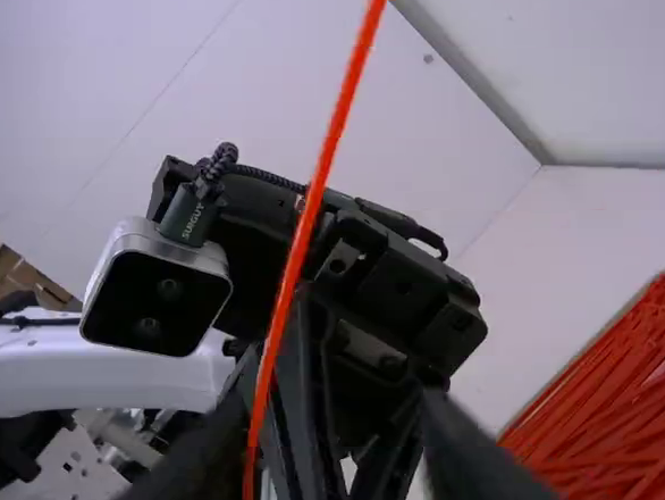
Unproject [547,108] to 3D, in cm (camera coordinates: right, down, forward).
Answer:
(36.0, -23.7, 74.1)

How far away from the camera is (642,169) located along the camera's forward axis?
0.63m

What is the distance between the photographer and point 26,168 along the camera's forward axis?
77.0 cm

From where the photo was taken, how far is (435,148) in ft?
2.74

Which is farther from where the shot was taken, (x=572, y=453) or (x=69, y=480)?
(x=572, y=453)

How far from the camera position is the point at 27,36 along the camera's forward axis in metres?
0.73

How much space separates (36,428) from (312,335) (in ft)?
0.99

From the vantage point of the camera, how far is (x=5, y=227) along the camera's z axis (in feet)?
2.58

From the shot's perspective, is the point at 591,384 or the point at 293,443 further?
the point at 591,384

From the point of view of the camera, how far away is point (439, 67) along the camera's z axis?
810mm

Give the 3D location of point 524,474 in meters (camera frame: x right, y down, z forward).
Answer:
(0.026, 0.031, 0.061)

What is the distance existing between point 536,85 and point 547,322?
15.30 inches

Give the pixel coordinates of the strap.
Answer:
[322, 167]

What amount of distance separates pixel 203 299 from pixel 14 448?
0.866 ft

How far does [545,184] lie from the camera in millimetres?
813

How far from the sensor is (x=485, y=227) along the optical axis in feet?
2.87

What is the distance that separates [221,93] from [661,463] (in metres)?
0.76

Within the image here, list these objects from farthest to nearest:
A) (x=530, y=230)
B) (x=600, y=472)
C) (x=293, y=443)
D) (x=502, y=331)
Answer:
(x=530, y=230) → (x=502, y=331) → (x=600, y=472) → (x=293, y=443)
